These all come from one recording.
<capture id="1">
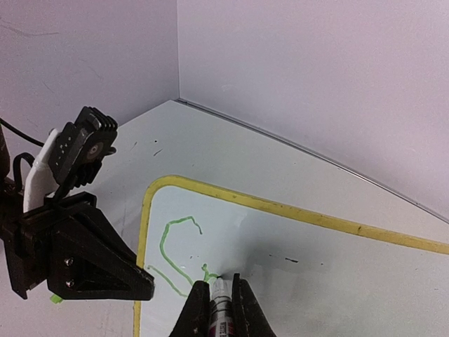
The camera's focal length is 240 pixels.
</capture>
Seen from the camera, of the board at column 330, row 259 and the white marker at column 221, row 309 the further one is the board.
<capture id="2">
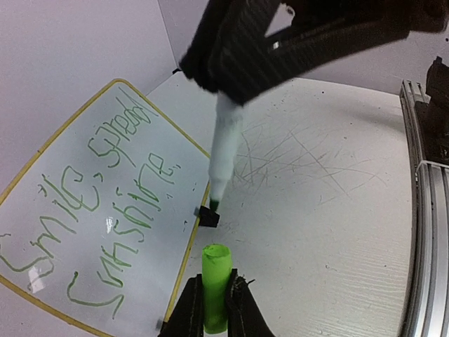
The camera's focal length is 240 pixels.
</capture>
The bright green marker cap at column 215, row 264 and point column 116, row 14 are 730mm apart.
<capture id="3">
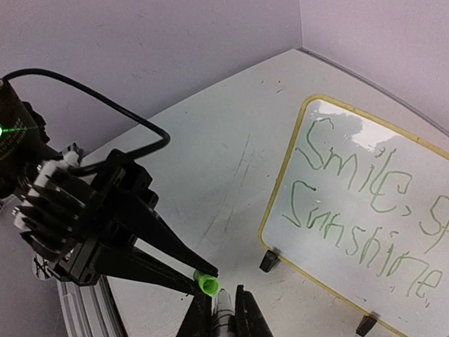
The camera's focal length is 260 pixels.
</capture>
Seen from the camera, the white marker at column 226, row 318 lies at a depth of 77mm.
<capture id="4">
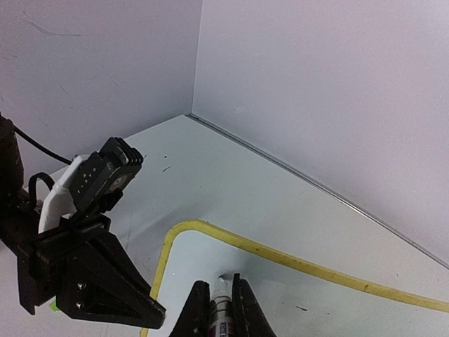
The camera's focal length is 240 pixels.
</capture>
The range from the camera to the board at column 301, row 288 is 132mm.
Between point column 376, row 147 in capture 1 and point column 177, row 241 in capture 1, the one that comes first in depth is point column 177, row 241 in capture 1.
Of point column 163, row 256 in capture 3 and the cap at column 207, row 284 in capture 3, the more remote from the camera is point column 163, row 256 in capture 3.
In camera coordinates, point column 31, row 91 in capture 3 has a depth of 458mm.
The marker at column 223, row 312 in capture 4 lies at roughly 73mm from the camera.
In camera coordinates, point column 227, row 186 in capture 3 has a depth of 457mm.
